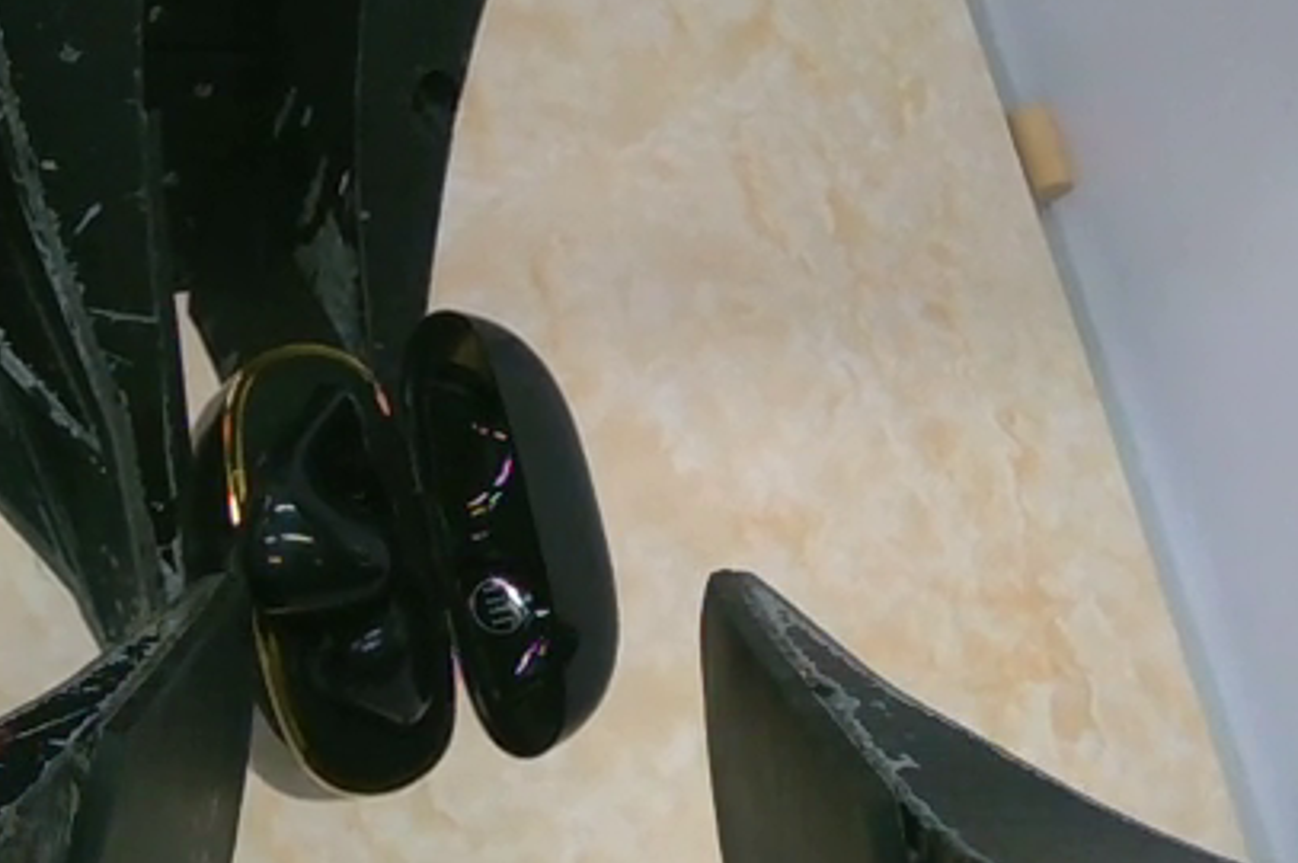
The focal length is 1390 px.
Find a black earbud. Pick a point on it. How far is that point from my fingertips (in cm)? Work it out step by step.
Where the fingertips would meet: pixel (478, 603), depth: about 14.9 cm
Black earbud: pixel (398, 516), depth: about 15.8 cm
Ahead = object depth - fingertip depth = 15.8 - 14.9 = 0.9 cm
Right of the fingertips: about -0.9 cm
Down from the fingertips: about -0.9 cm
Straight-line distance = sqrt(ahead^2 + right^2 + down^2) = sqrt(0.9^2 + (-0.9)^2 + (-0.9)^2) = 1.6 cm
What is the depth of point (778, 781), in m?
0.110
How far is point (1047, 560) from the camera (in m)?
0.667
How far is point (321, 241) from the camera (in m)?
0.188
